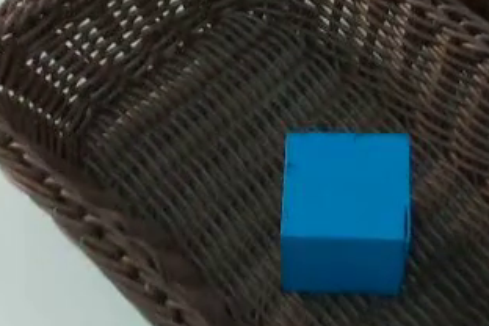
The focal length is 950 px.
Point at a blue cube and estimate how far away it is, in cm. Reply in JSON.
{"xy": [345, 215], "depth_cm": 36.6}
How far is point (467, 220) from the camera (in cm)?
42.2
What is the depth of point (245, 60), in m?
0.464
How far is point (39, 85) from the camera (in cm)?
43.0
